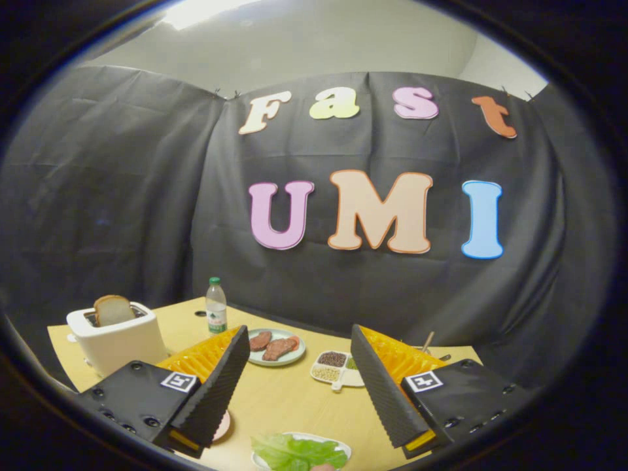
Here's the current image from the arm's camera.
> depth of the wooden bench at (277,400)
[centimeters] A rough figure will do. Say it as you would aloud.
Thirty-two centimetres.
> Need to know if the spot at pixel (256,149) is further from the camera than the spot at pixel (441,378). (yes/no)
Yes.
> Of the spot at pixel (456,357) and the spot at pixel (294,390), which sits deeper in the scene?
The spot at pixel (456,357).
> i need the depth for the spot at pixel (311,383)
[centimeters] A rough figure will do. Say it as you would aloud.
Thirty-nine centimetres.
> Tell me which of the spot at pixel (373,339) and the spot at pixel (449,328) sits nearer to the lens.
The spot at pixel (373,339).
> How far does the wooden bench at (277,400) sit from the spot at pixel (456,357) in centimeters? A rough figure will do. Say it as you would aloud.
Fifty-five centimetres.
